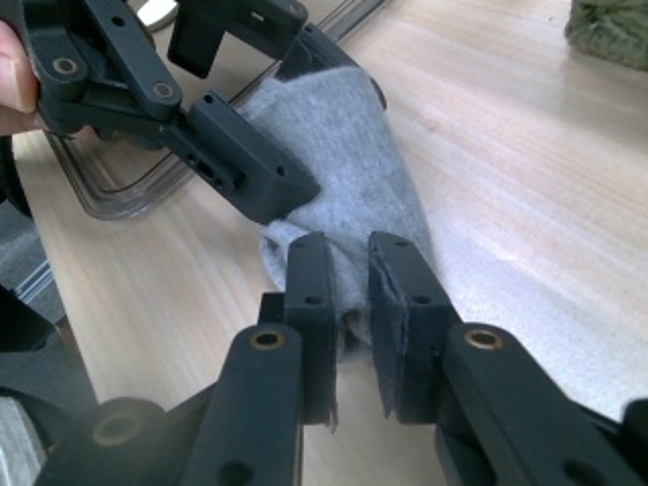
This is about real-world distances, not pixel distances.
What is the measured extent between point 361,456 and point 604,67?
0.141 meters

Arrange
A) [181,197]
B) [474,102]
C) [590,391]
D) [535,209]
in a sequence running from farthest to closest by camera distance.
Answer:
1. [181,197]
2. [474,102]
3. [535,209]
4. [590,391]

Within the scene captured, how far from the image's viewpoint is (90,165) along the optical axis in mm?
218

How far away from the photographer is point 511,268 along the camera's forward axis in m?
0.122

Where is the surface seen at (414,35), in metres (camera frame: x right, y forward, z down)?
(0.038, 0.185, -0.087)

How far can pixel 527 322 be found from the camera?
114 mm

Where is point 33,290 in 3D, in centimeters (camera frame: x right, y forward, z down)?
(-81.4, 119.6, 13.3)

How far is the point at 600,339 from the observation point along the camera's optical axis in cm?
10.6

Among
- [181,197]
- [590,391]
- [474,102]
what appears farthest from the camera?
[181,197]

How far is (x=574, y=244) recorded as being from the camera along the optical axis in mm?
120

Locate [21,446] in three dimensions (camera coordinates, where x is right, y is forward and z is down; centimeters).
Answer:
(-15.7, 22.1, 10.6)

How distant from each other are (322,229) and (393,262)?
23mm

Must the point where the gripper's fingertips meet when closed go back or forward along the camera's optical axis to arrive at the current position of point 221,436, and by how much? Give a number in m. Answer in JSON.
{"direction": "back", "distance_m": 0.065}

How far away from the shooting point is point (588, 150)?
5.19 inches

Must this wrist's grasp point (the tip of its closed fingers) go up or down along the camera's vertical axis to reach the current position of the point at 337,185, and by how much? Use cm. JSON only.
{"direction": "up", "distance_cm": 1.9}

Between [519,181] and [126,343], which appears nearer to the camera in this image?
[519,181]

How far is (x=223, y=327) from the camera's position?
0.145m

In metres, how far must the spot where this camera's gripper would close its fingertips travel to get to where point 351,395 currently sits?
0.034

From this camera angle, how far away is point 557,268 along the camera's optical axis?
0.118 metres

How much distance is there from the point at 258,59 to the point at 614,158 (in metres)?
0.159

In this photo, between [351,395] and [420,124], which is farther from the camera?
[420,124]

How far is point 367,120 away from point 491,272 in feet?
0.179

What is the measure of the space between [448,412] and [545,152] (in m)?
0.098

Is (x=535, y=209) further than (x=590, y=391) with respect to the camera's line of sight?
Yes

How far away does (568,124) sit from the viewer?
138 mm

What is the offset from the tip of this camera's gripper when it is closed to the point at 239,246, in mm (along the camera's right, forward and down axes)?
(-36, 47, -5)
